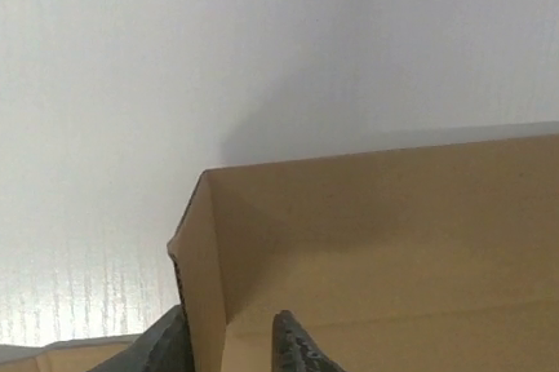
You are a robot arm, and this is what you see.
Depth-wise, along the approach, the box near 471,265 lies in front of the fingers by 3.6 centimetres.
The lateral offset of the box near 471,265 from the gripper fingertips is 8.0 centimetres to the right.
